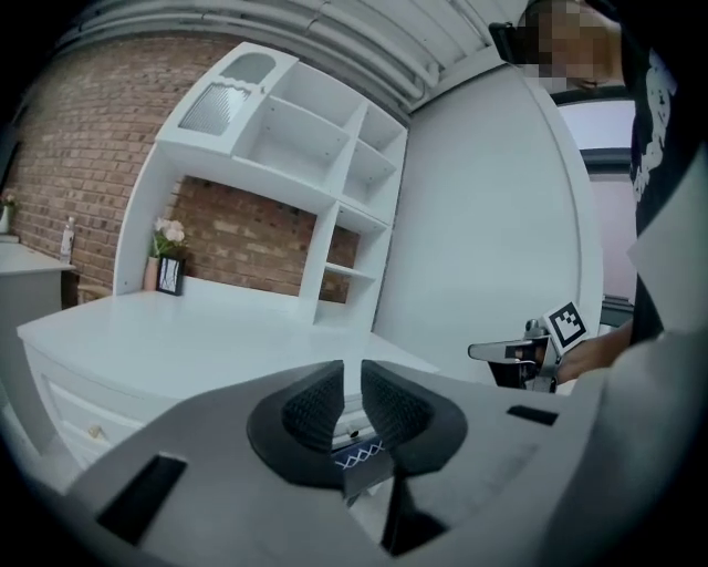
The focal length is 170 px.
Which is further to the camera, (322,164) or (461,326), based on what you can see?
(322,164)

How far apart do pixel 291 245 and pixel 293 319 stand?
0.39 m

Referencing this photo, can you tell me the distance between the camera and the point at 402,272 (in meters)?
1.05

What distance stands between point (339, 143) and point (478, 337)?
3.524 ft

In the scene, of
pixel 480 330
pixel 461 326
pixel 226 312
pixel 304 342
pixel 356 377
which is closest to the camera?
pixel 356 377

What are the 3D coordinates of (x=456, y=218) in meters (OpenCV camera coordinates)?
(0.572, -0.340, 0.778)

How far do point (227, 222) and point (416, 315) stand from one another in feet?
3.58

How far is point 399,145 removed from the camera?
768 millimetres

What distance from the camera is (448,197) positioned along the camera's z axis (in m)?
0.83

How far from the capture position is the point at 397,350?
1.846ft

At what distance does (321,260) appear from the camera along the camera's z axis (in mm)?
600

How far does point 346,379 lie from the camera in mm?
323

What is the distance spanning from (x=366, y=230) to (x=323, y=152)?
47.0 centimetres

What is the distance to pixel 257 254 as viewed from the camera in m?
0.74

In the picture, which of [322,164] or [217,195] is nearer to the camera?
[217,195]

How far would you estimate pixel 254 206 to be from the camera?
701 millimetres

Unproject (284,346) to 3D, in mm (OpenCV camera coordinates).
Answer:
(-174, 172, 408)

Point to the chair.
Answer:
(360, 456)
